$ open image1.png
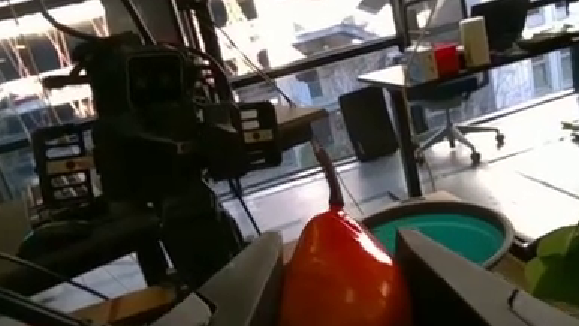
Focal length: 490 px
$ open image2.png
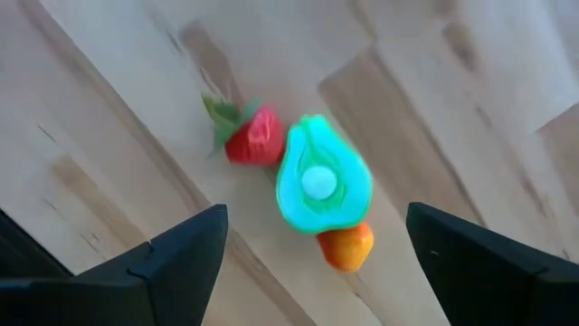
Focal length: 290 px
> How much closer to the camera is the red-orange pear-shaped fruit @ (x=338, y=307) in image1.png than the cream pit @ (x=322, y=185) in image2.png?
0.06 metres
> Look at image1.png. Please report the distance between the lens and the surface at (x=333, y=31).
Roughly 3.63 metres
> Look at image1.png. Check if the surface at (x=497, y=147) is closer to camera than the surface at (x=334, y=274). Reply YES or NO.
NO
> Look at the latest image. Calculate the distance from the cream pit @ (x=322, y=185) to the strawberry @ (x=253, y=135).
Roughly 0.04 metres
